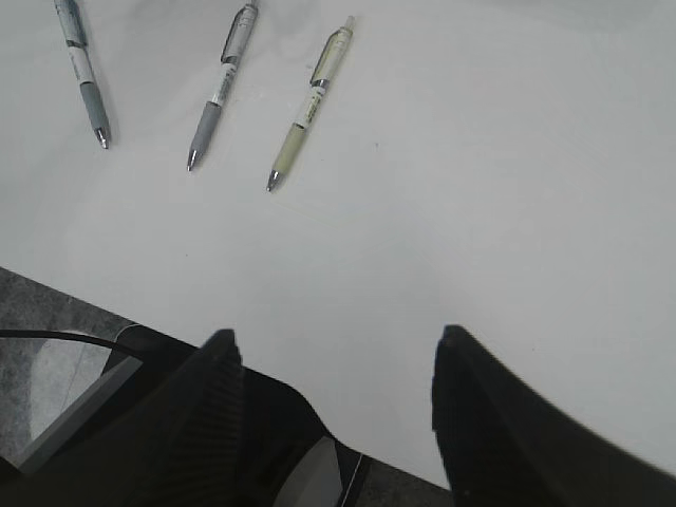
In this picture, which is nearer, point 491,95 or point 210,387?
point 210,387

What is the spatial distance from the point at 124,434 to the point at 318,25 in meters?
0.39

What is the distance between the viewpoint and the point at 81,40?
16.73 inches

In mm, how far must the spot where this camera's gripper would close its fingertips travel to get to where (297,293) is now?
273

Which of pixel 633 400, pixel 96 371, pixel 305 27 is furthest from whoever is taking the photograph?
pixel 96 371

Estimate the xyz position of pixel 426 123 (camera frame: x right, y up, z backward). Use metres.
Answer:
(0.065, 0.084, -0.394)

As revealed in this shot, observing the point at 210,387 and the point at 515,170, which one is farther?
the point at 515,170

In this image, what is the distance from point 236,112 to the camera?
0.41 m

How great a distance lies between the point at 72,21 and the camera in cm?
42.4

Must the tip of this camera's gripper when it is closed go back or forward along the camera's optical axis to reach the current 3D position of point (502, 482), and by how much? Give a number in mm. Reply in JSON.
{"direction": "back", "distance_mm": 43}

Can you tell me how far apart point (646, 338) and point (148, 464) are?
1.244 feet

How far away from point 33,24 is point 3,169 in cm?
12.4

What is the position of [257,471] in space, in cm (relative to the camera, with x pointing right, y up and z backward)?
(-11.0, -31.6, -69.4)

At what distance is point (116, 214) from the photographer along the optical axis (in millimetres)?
413

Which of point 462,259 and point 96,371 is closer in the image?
point 462,259

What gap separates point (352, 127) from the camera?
1.311ft

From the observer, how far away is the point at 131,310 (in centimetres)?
40.5

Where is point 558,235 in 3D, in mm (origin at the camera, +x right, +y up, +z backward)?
(157, -1, -375)

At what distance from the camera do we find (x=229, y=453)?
107 mm

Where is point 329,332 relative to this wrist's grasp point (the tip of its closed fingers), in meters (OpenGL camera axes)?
(-0.007, -0.048, -0.266)

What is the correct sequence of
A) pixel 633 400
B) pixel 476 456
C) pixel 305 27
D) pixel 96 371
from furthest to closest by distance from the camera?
pixel 96 371 → pixel 305 27 → pixel 633 400 → pixel 476 456

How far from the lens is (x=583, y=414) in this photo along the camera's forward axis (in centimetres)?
36.2

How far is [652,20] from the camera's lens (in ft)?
1.25

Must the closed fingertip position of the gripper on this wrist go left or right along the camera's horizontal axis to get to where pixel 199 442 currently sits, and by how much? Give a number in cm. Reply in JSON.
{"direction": "left", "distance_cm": 2.2}

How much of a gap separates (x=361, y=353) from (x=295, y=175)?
144 mm

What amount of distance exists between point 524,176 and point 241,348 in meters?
0.25

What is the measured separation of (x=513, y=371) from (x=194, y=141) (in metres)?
0.29
